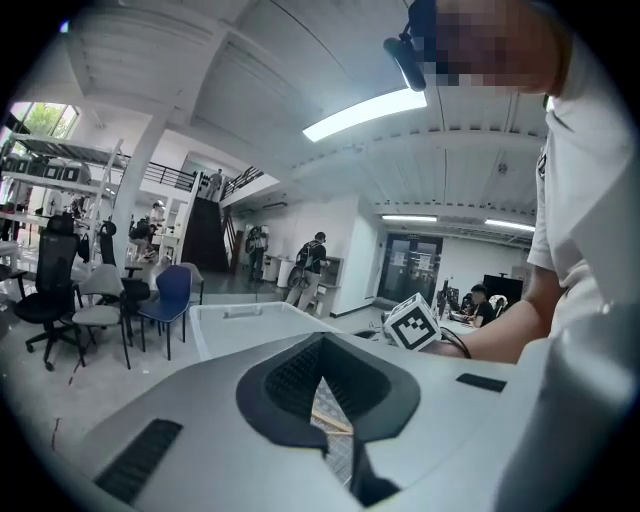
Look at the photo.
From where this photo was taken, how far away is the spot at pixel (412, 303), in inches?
Roughly 7.8 inches from the viewpoint.
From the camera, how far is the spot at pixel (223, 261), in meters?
Roughly 4.349 meters from the viewpoint.
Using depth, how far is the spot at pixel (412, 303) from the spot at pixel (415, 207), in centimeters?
The distance is about 369.7 centimeters.
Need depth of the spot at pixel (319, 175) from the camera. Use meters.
The depth is 2.820 meters.
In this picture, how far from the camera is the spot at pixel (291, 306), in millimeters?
Looks like 702 millimeters.
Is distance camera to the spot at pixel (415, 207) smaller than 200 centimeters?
No
